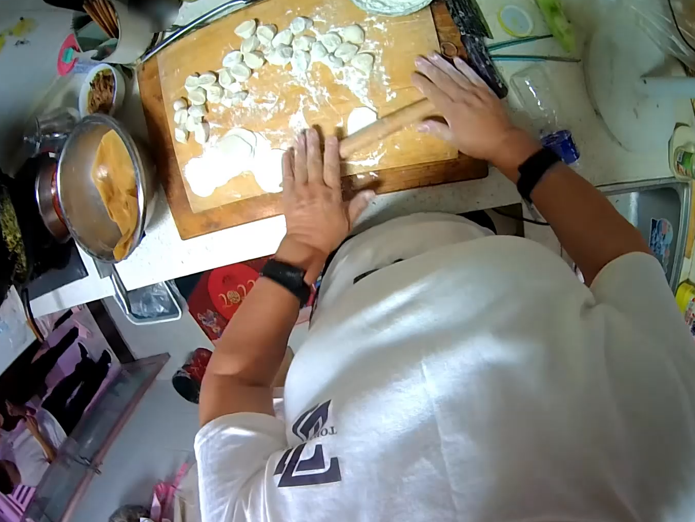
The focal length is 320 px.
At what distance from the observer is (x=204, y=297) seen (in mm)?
1570

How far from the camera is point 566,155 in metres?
0.396

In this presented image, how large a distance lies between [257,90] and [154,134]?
0.233 m

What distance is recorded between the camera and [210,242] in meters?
0.588

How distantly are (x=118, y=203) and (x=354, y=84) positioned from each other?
1.675 ft

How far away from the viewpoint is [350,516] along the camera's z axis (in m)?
0.136

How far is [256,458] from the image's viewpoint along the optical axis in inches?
8.34

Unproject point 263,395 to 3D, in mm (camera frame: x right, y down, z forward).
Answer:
(-93, 146, 313)

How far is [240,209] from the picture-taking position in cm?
53.3

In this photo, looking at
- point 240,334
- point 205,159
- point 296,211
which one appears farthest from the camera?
point 205,159

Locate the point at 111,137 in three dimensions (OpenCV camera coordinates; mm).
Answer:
(-494, -256, 482)

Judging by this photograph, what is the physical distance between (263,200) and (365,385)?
1.350ft

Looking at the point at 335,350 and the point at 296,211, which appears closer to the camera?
the point at 335,350

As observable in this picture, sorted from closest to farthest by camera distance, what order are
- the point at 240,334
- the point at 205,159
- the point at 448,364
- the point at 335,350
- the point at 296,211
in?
the point at 448,364 < the point at 335,350 < the point at 240,334 < the point at 296,211 < the point at 205,159

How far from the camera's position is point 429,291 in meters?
0.217

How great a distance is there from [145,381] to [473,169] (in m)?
2.153

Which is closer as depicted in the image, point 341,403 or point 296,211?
point 341,403

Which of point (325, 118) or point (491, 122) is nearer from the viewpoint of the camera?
point (491, 122)

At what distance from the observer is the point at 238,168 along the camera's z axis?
47.8cm

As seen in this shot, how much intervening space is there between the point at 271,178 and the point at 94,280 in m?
0.665

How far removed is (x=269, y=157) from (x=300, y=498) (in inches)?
17.65

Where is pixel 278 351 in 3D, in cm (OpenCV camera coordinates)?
(-7.9, 10.3, 34.5)

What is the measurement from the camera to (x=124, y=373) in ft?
5.817
